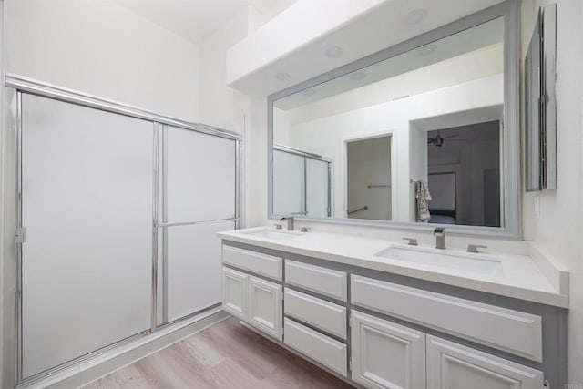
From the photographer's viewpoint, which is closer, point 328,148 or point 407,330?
point 407,330

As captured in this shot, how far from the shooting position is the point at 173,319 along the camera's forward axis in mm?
1906

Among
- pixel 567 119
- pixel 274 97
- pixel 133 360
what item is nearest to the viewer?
pixel 567 119

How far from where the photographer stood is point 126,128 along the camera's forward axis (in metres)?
1.66

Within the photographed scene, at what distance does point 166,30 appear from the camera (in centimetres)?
255

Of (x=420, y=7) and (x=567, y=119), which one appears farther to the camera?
(x=420, y=7)

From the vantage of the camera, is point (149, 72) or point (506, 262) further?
point (149, 72)

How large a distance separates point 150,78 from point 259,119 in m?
1.24

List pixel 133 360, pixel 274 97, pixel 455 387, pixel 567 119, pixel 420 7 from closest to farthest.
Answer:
1. pixel 567 119
2. pixel 455 387
3. pixel 420 7
4. pixel 133 360
5. pixel 274 97

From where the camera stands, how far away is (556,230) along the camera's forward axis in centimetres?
84

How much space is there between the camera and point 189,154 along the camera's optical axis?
204 cm

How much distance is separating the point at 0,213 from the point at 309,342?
170 cm

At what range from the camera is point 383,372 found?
1.09 m

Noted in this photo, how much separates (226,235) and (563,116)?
1.86 m

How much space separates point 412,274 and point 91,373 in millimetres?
1947

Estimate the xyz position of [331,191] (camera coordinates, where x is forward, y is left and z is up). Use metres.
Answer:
(1.95, -0.33, 0.02)

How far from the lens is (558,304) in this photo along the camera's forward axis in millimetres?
722

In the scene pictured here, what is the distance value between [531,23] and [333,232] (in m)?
1.60

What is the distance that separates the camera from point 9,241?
3.96 ft

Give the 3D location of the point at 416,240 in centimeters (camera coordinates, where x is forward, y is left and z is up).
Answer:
(144, -77, -28)

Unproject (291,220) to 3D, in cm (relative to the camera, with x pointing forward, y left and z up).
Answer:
(205, 0, -23)

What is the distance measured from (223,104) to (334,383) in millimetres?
2629

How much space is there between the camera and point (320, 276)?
1.29m
